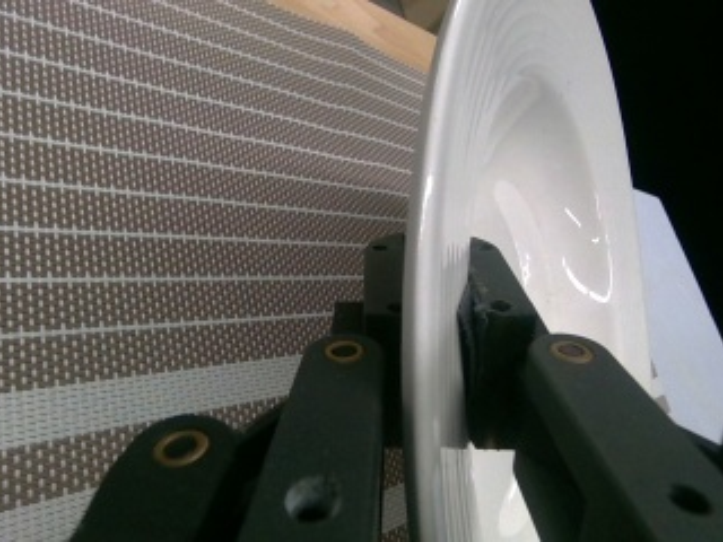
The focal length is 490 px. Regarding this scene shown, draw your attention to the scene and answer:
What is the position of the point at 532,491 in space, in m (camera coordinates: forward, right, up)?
(0.076, 0.027, -0.035)

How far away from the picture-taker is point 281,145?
182 millimetres

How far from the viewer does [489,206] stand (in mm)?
171

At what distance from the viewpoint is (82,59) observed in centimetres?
14.4

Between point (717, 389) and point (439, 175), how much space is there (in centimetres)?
41.9

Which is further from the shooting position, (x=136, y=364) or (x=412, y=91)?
(x=412, y=91)

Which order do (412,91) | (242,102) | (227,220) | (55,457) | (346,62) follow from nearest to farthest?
(55,457) < (227,220) < (242,102) < (346,62) < (412,91)

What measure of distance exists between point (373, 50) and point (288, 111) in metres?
0.088

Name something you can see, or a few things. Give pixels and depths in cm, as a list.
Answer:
- plate [441, 226]: 7.9 cm

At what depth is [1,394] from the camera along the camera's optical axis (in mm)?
103

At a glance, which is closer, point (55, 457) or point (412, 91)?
point (55, 457)

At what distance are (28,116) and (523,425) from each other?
13.9 cm

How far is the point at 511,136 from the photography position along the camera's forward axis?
17.4 centimetres

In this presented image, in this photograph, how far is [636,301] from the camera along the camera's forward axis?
19.8cm

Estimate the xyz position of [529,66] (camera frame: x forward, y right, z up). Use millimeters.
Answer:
(165, 58, 70)

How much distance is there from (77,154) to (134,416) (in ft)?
0.232

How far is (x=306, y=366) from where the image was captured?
7.4 centimetres

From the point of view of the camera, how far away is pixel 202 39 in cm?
17.7
